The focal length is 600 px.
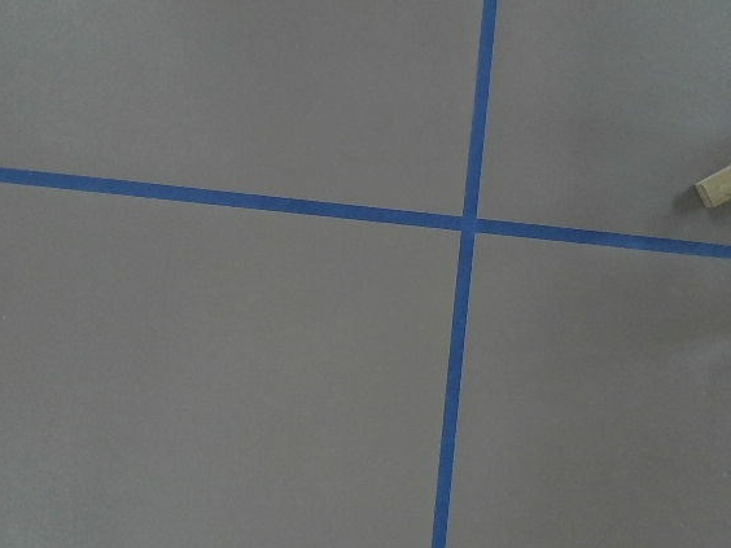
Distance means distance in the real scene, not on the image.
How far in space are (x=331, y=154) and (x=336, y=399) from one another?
173 mm

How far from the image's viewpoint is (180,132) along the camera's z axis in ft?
1.38

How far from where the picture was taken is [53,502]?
41.1 centimetres

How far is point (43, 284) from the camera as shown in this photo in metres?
0.41

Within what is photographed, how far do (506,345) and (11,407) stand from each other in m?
0.35

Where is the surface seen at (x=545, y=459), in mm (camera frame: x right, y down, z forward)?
(129, 134, 434)

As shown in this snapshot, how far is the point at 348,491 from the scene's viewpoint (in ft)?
1.39

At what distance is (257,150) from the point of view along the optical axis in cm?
42.3

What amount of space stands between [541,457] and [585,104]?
258 mm

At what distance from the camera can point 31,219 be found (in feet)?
1.35

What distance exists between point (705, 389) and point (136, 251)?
0.42m

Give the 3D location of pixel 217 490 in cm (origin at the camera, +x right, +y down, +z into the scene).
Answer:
(-10.4, 15.2, 41.8)

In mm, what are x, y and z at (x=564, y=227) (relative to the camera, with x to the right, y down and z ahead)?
(143, -34, 437)

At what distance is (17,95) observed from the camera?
41.2 centimetres

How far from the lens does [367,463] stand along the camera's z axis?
1.395 feet

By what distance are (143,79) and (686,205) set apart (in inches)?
15.70

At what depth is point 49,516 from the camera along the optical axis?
410mm

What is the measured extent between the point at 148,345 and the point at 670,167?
0.40 meters
